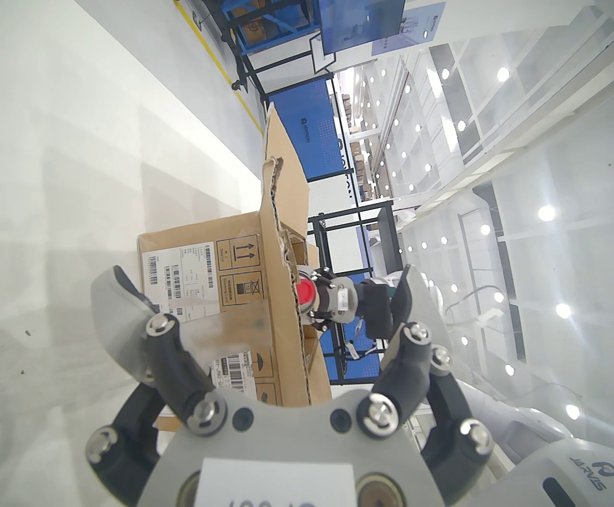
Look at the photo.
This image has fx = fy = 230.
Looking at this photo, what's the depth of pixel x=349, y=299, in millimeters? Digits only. 361
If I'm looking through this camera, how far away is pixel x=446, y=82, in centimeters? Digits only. 397.7
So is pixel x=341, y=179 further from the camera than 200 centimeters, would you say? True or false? True
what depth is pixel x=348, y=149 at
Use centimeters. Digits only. 322.4
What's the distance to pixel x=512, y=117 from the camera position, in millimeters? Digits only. 3210
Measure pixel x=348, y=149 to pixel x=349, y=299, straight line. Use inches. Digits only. 132.0
